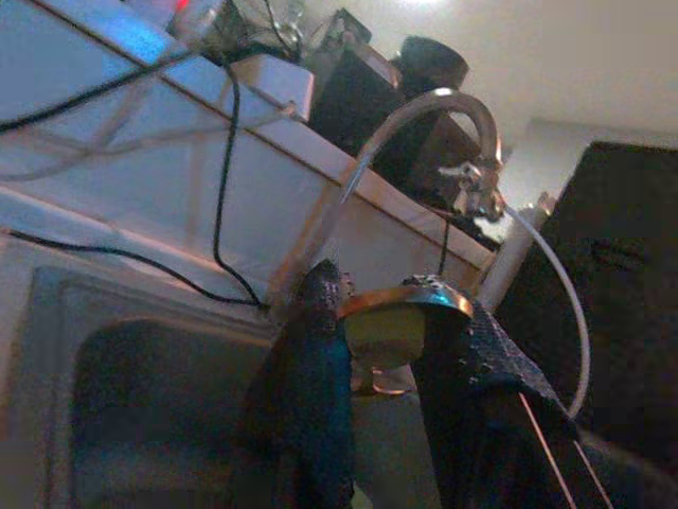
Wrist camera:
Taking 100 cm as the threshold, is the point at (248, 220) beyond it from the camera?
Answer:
Nope.
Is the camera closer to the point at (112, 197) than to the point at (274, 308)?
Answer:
Yep.
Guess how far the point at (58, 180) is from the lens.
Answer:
40.0 cm.
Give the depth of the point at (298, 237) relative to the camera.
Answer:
55.9 cm.
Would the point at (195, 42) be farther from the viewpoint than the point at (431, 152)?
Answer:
Nope.
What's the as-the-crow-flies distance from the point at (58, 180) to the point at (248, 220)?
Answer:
19.4 cm.
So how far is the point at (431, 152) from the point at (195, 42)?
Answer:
37.1 cm.
